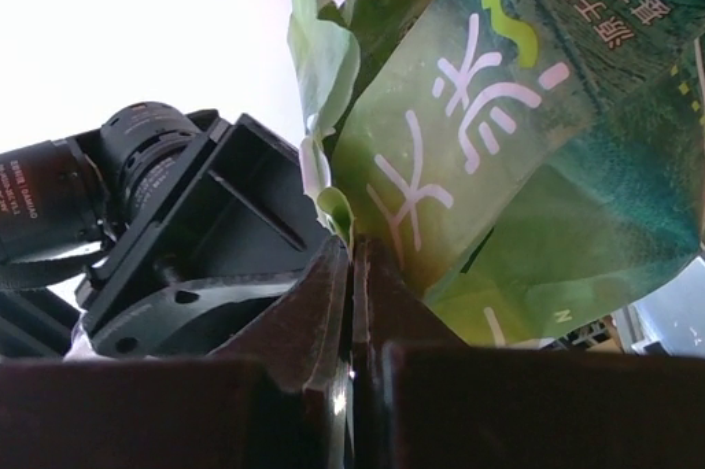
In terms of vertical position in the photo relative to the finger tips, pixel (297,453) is further down.
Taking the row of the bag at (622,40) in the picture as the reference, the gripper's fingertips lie below it.
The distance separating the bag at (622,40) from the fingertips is 81 mm.
